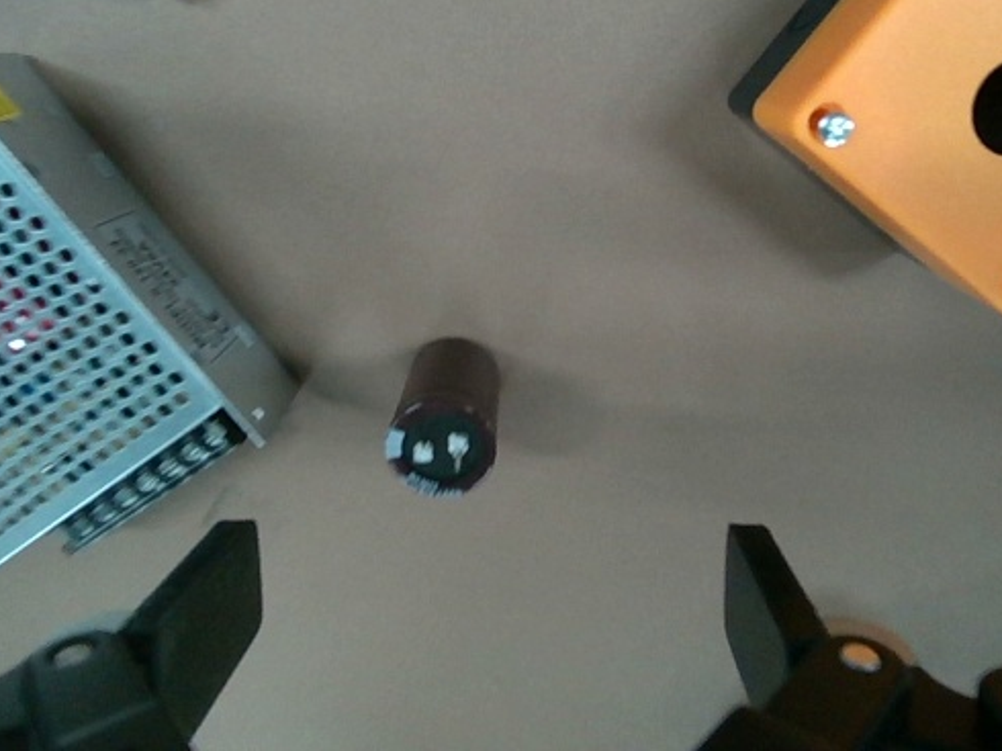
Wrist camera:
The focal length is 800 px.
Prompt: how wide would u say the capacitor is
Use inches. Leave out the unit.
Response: 1.1

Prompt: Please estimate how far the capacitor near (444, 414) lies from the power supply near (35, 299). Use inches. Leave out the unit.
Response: 4.4

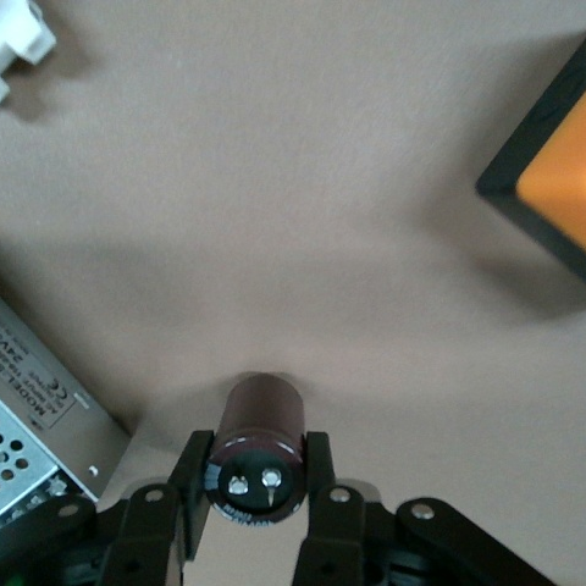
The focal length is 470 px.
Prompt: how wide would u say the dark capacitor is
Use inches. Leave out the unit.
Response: 1.1

